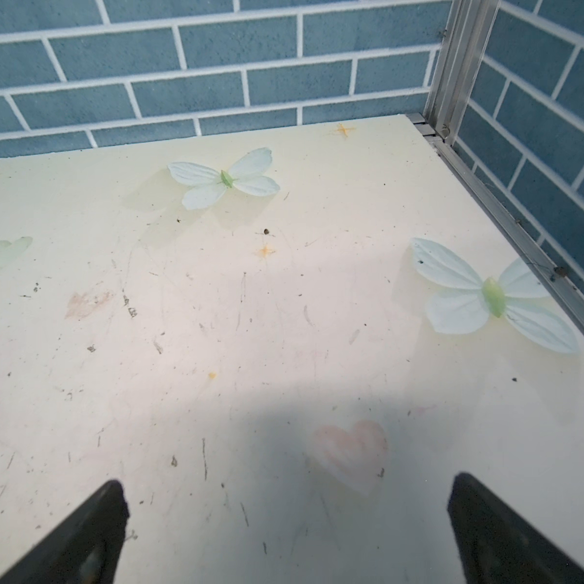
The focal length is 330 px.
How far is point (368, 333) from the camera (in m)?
0.205
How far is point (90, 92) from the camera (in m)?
0.360
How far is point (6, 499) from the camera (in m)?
0.157
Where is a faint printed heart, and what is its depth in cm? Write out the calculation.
Position in the image: (348, 453)
Edges: (333, 475), (372, 421)
Apparent span = sqrt((372 - 333)^2 + (475 - 421)^2) = 67 px
Physical span: about 3.3 cm
Distance from the camera = focal length * physical span / apparent span = 330 * 3.3 / 67 = 16.3 cm
